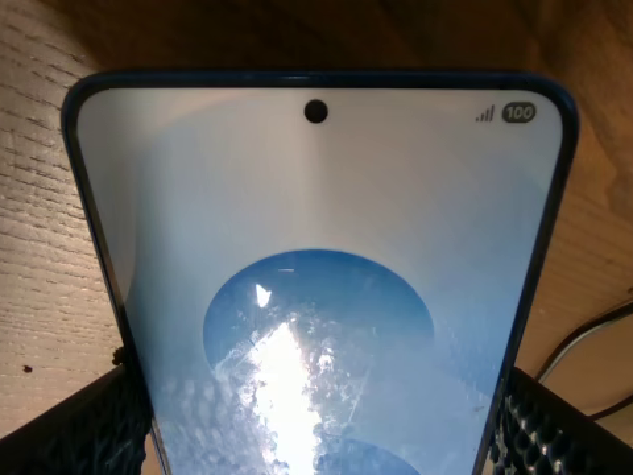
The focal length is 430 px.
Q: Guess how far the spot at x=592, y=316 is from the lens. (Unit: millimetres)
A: I'd estimate 212 millimetres.
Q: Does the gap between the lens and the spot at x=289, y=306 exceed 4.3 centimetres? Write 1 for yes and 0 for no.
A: 1
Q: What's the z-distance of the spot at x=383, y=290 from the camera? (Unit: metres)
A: Roughly 0.073 metres from the viewpoint.
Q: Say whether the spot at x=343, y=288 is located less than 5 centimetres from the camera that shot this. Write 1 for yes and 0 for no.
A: 0
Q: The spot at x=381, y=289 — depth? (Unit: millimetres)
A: About 73 millimetres from the camera.
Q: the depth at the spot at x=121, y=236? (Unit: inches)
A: It's 2.8 inches away.
